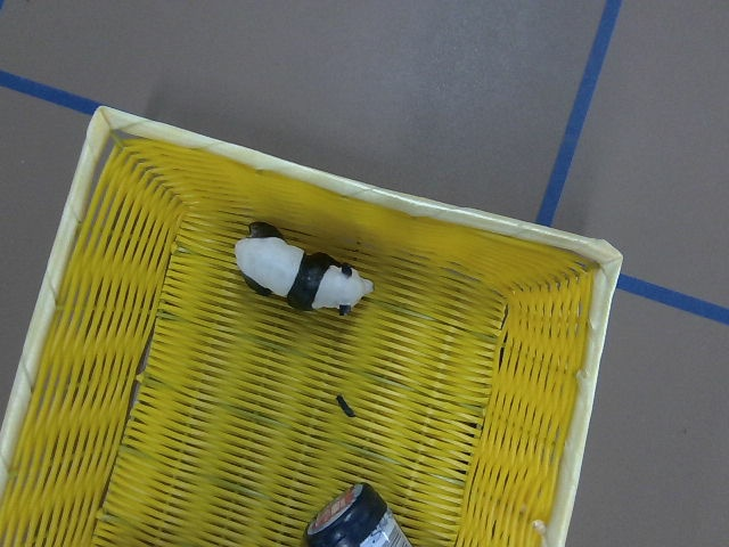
Query: Tell me the distance from the camera to the dark can located at column 352, row 524.
Options: 15 cm | 28 cm | 8 cm | 55 cm
Result: 28 cm
Query: What's the z-distance of the surface at column 661, row 214 from the camera?
Options: 7 cm | 12 cm | 20 cm | 34 cm
Result: 34 cm
Query: i need the depth for the surface at column 223, row 264
Options: 72 cm | 33 cm | 16 cm | 154 cm
Result: 33 cm
Query: Which one is closer up, the surface at column 54, row 460 or the surface at column 539, row 103?
Options: the surface at column 539, row 103 | the surface at column 54, row 460
Result: the surface at column 54, row 460
Query: Tell me the distance from the camera to the surface at column 299, row 54.
Options: 20 cm | 35 cm
Result: 35 cm
Query: In this picture, how far from the camera is the surface at column 481, row 74?
Options: 35 cm | 75 cm
Result: 35 cm
Query: Find the depth of the surface at column 129, row 323.
Options: 15 cm | 32 cm | 69 cm
Result: 32 cm
